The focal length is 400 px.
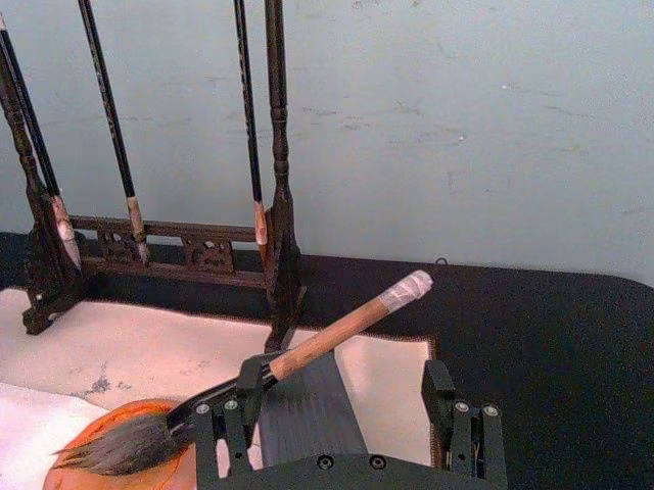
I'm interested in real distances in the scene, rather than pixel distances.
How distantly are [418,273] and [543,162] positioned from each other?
269 mm

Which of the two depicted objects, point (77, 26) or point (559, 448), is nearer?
point (559, 448)

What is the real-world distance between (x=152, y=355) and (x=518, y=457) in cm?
30.4

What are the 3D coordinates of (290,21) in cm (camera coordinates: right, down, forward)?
(-3.5, -23.3, 41.6)

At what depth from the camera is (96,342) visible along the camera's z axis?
1.259ft

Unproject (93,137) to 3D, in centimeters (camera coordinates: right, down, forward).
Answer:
(-30.7, -14.4, 53.0)

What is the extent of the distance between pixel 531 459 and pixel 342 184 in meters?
0.331

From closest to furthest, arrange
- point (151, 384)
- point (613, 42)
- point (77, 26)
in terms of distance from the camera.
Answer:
point (151, 384) < point (613, 42) < point (77, 26)

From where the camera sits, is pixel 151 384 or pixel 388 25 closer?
pixel 151 384

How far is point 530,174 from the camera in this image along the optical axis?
43.5 cm

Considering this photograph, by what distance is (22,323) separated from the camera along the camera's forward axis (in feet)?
1.363

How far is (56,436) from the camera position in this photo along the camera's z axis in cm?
28.5

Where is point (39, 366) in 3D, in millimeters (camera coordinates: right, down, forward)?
(-256, 109, 358)

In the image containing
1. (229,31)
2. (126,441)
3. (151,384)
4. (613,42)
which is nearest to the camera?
(126,441)

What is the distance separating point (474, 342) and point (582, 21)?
310 millimetres

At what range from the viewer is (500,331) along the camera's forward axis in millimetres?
379

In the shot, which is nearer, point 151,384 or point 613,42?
point 151,384

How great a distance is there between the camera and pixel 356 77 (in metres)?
0.428

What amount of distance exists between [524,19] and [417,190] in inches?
7.60

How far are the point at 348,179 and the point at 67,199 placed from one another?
420mm

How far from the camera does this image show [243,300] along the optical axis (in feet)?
1.422

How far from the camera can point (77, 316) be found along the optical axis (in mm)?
420

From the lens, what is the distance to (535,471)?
0.837 ft
